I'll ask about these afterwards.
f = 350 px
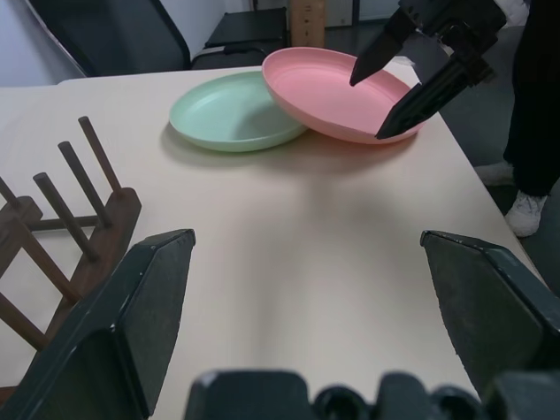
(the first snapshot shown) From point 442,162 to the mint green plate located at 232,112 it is 0.254 m.
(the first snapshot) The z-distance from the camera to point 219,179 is 0.346 m.
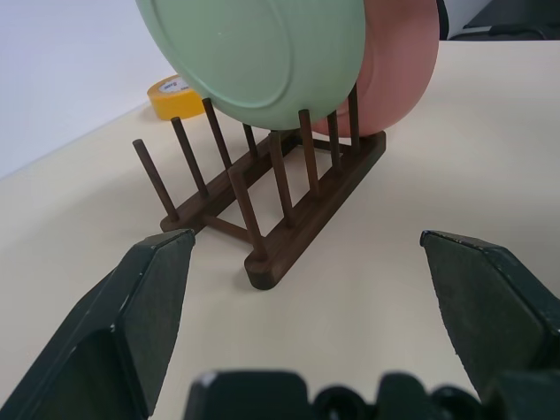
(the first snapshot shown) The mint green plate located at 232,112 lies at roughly 0.445 m from the camera.
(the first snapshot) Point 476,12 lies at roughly 0.215 m from the camera.
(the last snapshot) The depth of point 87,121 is 0.547 m.
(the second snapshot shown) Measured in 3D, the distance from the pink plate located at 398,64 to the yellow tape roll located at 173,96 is 0.347 m.
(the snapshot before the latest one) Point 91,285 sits 0.240 m from the camera.
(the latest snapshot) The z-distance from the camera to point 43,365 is 0.056 m.
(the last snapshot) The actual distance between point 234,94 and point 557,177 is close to 0.258 m.
